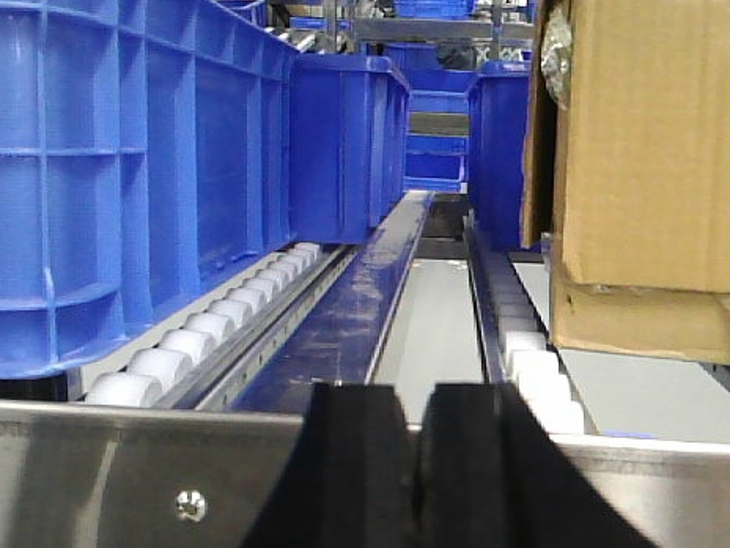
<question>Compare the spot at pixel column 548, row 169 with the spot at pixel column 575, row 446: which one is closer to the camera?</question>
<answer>the spot at pixel column 575, row 446</answer>
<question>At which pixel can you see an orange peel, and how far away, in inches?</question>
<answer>not found</answer>
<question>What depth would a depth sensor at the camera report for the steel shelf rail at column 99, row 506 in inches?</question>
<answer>about 9.7 inches</answer>
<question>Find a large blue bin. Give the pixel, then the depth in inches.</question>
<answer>column 84, row 142, 11.9 inches</answer>
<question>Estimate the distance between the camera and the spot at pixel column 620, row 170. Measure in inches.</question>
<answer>about 14.1 inches</answer>
